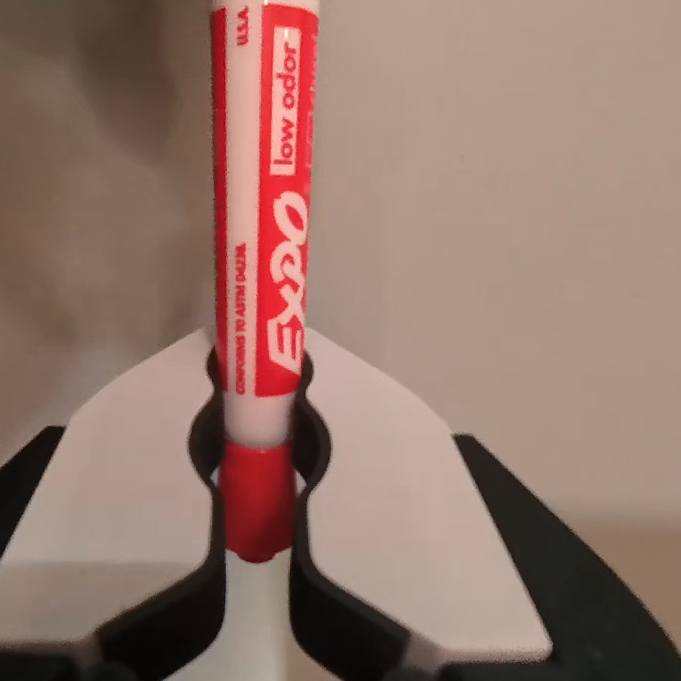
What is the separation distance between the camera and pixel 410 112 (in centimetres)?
17.5

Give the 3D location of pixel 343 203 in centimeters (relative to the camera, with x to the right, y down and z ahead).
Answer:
(-0.1, -4.1, 17.7)

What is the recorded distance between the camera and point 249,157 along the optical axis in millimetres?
97

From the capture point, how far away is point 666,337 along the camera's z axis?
7.85 inches

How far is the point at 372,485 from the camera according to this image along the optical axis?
8.7cm

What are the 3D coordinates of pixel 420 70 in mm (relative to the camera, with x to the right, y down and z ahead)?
(21, -76, 173)

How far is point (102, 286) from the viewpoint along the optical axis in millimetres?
171

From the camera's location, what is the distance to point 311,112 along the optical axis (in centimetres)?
10.1

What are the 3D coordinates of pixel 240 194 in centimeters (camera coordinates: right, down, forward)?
(-1.8, -2.5, 9.9)

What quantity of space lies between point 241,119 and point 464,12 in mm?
106

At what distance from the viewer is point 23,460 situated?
82 millimetres

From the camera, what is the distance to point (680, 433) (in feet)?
0.678

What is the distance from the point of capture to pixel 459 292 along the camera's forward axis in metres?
0.187
